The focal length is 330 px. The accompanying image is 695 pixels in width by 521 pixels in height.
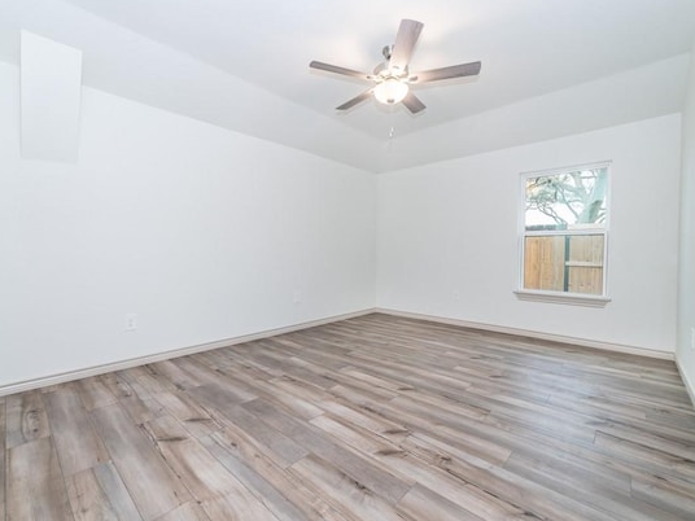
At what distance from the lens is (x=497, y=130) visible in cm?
384

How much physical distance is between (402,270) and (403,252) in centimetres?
29

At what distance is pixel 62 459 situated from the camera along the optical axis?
1628 millimetres

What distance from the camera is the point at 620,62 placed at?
105 inches

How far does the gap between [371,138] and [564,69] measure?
2241 millimetres

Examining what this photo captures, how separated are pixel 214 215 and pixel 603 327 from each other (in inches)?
167

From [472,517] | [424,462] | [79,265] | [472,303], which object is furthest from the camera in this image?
[472,303]

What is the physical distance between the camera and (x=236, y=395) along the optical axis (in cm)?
236

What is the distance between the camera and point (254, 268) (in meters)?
3.82

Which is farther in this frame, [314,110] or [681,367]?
[314,110]

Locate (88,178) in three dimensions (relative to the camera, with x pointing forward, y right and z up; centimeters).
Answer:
(265, -208, 67)

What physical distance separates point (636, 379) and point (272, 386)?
113 inches

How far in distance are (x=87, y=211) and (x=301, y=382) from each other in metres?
2.20

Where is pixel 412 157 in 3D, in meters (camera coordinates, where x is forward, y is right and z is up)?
(4.79, 0.95, 1.49)

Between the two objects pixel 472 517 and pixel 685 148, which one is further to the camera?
pixel 685 148

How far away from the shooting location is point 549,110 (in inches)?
134

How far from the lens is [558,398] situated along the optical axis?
2325 millimetres

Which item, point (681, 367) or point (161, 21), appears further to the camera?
point (681, 367)

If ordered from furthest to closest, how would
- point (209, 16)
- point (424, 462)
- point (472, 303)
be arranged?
point (472, 303)
point (209, 16)
point (424, 462)

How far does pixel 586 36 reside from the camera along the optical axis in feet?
7.74

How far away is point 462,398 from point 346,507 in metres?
1.26

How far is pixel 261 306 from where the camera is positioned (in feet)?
12.8

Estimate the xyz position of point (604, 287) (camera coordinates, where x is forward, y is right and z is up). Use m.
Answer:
(3.55, 2.73, -0.28)
